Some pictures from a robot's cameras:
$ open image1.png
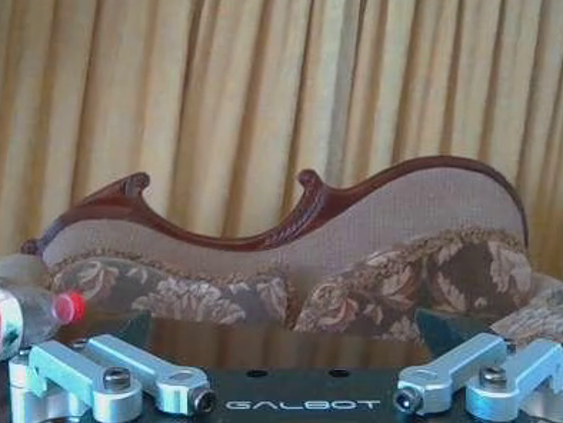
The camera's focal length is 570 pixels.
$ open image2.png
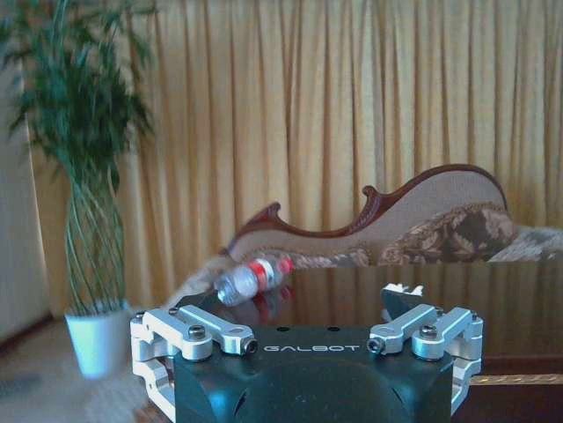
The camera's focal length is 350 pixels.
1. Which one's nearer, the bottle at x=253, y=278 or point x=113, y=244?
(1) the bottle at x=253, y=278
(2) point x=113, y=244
(1)
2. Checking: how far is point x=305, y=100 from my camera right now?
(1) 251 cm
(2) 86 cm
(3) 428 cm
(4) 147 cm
(1)
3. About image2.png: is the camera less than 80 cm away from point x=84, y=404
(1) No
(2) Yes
(1)
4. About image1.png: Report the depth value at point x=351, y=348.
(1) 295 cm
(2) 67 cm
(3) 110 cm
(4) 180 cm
(2)
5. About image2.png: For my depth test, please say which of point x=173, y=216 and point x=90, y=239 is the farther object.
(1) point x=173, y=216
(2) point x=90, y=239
(1)
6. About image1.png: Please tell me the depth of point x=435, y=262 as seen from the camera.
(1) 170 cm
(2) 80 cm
(1)
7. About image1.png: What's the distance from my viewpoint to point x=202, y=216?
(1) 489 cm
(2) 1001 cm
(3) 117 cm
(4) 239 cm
(4)
